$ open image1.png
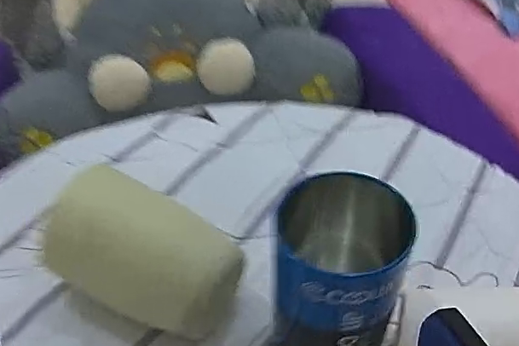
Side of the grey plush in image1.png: left.
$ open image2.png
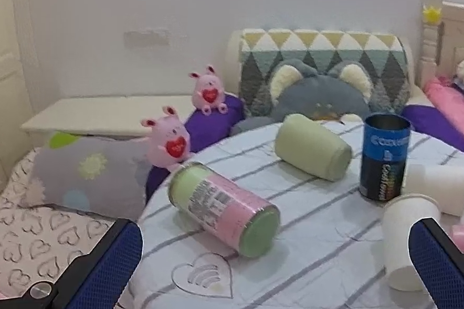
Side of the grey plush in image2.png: right.
